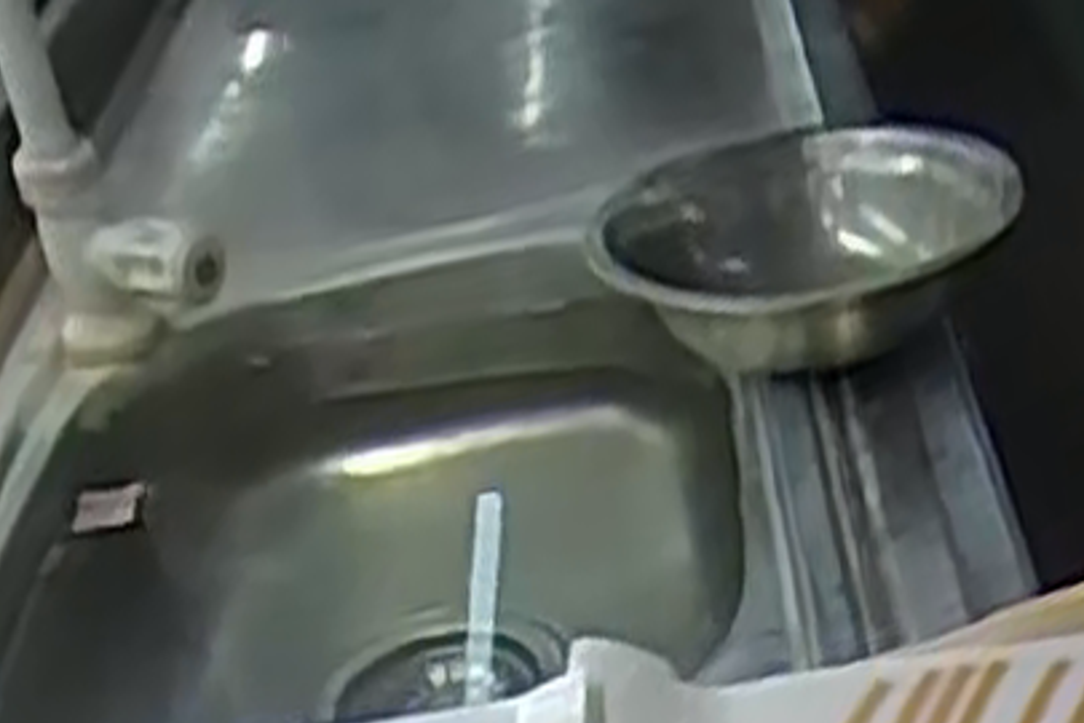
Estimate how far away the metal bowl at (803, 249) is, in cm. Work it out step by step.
Edge pixels: (586, 238), (1020, 213)
Actual size: about 17.3 cm
Size in pixels = sqrt((1020 - 586)^2 + (238 - 213)^2) = 435 px
Focal length: about 2150 px
Distance from the camera = focal length * actual size / size in pixels = 2150 * 17.3 / 435 = 85.5 cm
